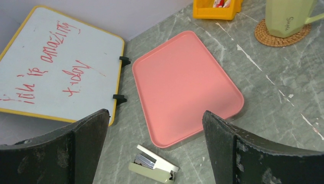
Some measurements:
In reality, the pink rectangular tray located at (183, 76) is 0.222 metres wide.
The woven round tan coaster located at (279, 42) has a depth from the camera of 0.367 metres.
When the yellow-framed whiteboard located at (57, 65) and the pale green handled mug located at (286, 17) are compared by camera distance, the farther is the yellow-framed whiteboard.
